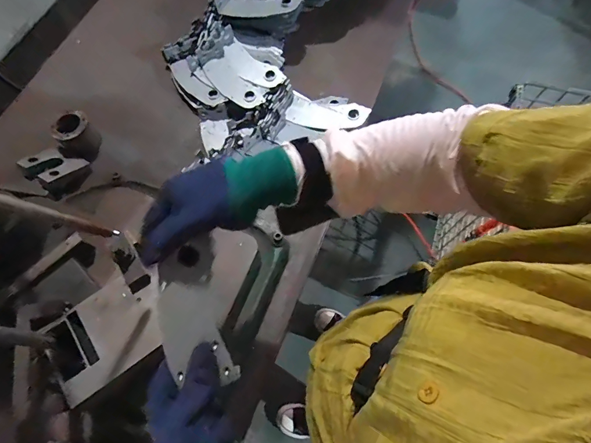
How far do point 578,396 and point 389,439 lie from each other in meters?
0.112

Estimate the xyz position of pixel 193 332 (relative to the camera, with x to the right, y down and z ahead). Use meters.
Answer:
(-0.108, 0.117, 0.364)

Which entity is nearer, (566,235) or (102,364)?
(566,235)

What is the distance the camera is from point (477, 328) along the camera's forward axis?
229 mm

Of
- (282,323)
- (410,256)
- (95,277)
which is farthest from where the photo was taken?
(410,256)

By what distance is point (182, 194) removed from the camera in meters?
0.330

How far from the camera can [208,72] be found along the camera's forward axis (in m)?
0.772

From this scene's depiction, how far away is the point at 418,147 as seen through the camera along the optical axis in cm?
34.2

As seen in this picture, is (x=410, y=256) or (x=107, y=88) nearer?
(x=107, y=88)

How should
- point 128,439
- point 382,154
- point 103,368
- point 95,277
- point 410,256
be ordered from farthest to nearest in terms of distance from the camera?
point 410,256 → point 95,277 → point 128,439 → point 103,368 → point 382,154

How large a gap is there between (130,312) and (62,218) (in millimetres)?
197

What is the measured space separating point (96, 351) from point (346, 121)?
59.5 centimetres

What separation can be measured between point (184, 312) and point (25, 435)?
456mm

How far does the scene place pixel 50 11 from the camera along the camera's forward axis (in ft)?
3.755

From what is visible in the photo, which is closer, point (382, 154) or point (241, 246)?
point (382, 154)

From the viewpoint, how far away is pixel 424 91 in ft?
5.202

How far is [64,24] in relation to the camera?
1193 millimetres

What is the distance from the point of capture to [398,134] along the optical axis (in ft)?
1.135

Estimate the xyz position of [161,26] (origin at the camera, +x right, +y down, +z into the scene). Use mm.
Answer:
(-344, -496, 885)

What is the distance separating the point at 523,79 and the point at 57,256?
2.282 metres

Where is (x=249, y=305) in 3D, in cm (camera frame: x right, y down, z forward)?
(-8.2, 14.6, 60.7)

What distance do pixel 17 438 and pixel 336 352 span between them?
0.553 meters

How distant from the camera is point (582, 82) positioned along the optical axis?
1885 mm
